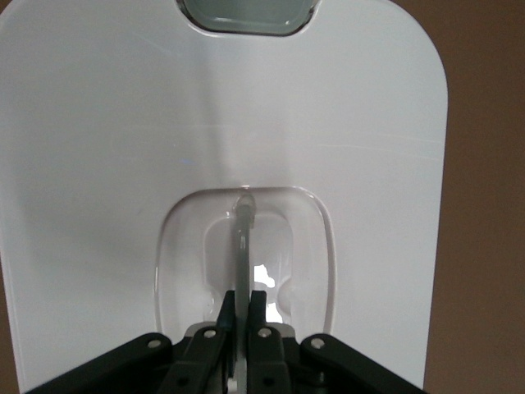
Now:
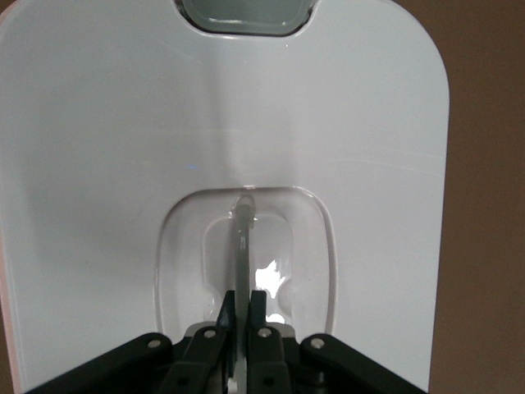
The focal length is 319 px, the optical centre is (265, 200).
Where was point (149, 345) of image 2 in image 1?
on the gripper
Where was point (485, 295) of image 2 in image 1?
[473, 281]
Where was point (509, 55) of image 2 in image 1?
[484, 53]
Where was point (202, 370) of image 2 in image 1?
on the gripper
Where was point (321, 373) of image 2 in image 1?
on the gripper
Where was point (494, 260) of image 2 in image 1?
[480, 248]
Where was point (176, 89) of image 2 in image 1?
[168, 103]
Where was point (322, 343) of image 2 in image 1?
on the gripper
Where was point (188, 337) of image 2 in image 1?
on the gripper
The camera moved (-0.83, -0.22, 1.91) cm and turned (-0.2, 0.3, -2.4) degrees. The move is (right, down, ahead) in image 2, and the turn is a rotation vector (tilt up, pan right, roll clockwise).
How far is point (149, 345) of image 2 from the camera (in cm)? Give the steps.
Same point in image 1: it moves with the camera, so can't triangulate
Depth by eye ≈ 10.9 cm
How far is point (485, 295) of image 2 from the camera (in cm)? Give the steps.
Same point in image 1: (473, 281)
Lens distortion: small
Corrected for the turn = (473, 281) rotated by (0.2, -0.3, 2.4) degrees = (467, 288)
Disparity in x = 467 − 485 = -18 px
Pixels from centre = 467 − 265 = 202 px
Depth = (focal length × move right − pixels from centre × move ahead) ÷ disparity = (319 × (-0.83) − 202 × 1.91) ÷ (-18) = (-264.77 − 385.82) ÷ (-18) = -650.59 ÷ (-18) = 36.1 cm
